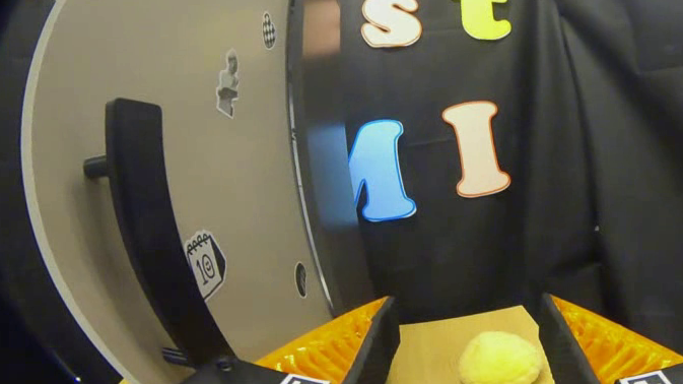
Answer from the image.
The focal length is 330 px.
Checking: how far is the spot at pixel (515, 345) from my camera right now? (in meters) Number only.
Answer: 0.516
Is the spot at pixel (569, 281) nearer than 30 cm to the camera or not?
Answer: no
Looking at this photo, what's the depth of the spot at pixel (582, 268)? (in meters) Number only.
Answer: 0.765
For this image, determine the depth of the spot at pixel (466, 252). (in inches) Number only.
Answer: 35.2
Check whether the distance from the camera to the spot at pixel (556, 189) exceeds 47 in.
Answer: no
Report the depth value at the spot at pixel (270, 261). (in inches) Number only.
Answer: 11.6
